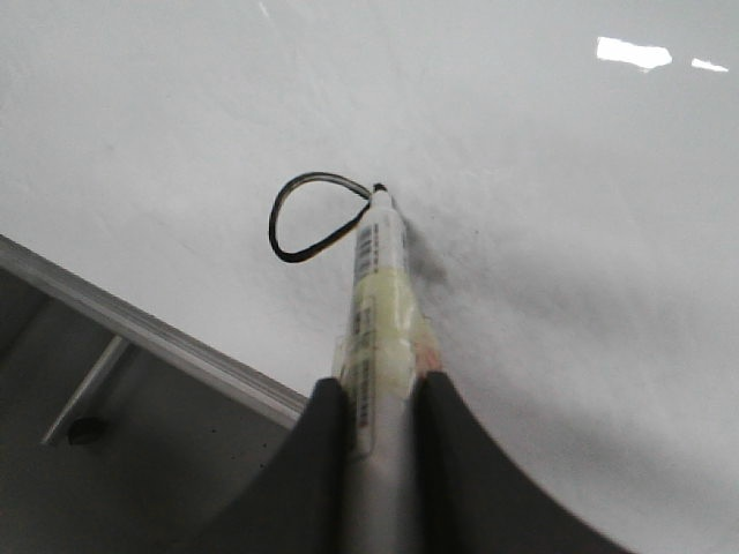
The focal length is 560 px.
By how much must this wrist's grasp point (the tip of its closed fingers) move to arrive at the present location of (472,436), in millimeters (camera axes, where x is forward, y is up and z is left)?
(-30, 5, -14)

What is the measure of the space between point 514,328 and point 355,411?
0.099 meters

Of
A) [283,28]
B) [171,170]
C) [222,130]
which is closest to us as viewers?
[283,28]

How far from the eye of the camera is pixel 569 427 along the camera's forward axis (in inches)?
7.47

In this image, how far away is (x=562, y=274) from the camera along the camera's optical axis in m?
0.169

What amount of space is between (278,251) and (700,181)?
0.142 m

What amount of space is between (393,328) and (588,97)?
8.2 centimetres

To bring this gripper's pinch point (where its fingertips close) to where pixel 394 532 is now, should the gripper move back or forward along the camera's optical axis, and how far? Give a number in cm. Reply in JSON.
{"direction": "back", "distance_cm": 3.6}

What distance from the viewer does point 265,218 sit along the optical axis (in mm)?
216

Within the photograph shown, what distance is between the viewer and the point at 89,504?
3.628 feet

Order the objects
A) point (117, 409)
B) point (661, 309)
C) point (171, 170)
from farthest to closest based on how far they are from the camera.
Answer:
point (117, 409), point (171, 170), point (661, 309)

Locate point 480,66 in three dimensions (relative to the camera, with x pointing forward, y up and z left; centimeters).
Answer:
(15.6, 5.5, -2.9)

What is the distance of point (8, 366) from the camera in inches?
49.52

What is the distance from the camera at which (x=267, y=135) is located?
20.0cm

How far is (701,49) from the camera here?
0.131 metres

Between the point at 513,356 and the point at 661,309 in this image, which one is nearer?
the point at 661,309

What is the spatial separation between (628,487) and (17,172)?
29.8cm

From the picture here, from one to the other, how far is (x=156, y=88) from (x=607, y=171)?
0.537 ft

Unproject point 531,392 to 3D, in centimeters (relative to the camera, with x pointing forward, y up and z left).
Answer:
(19.1, -4.3, -5.3)

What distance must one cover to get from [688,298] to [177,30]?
185 millimetres

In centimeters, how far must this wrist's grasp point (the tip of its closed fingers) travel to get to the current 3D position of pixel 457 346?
8.6

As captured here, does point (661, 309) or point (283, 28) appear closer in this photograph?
point (661, 309)

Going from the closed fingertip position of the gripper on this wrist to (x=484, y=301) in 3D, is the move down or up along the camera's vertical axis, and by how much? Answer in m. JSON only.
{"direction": "up", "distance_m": 0.020}

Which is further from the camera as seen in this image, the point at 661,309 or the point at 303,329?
the point at 303,329

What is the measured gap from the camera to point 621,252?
0.521 feet

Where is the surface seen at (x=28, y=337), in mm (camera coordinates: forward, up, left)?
(1280, -163, 776)

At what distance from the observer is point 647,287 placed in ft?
0.523
